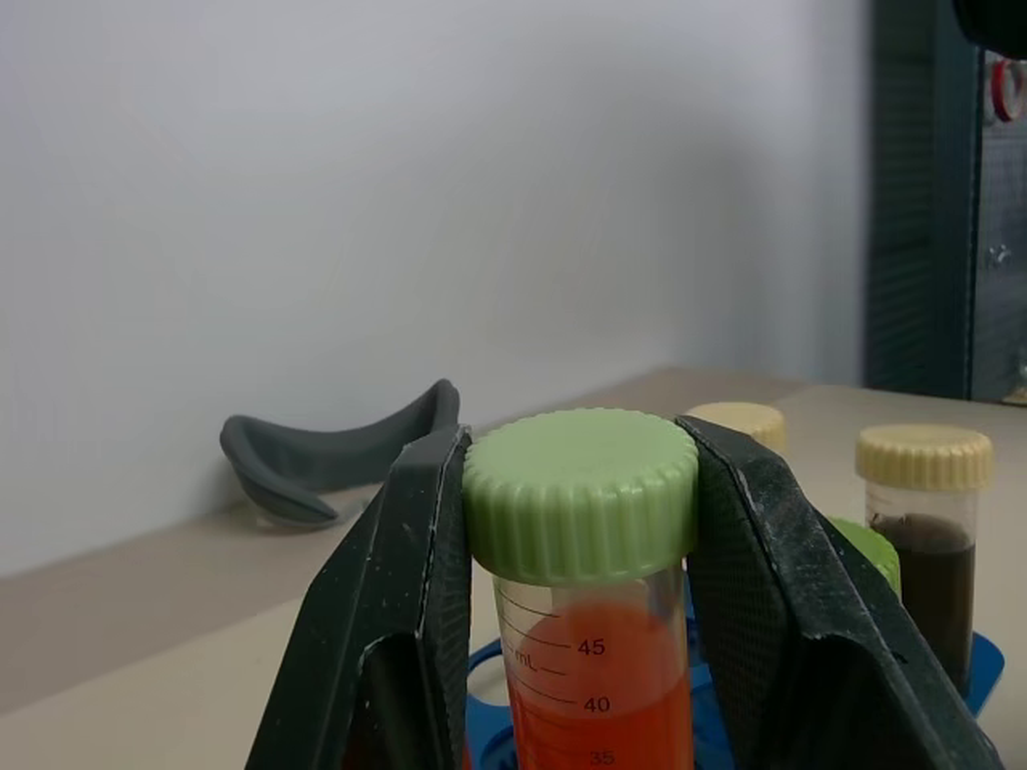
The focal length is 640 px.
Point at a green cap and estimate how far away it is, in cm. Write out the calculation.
Position in the image: (580, 496)
Edge pixels: (464, 498), (694, 498)
Size in pixels = 694 - 464 = 230 px
Real size ≈ 3.0 cm
Depth = focal length * real size / size in pixels = 640 * 3.0 / 230 = 8.3 cm
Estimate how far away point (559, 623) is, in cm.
8.6
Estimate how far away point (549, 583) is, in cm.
8.2
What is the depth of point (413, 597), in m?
0.063
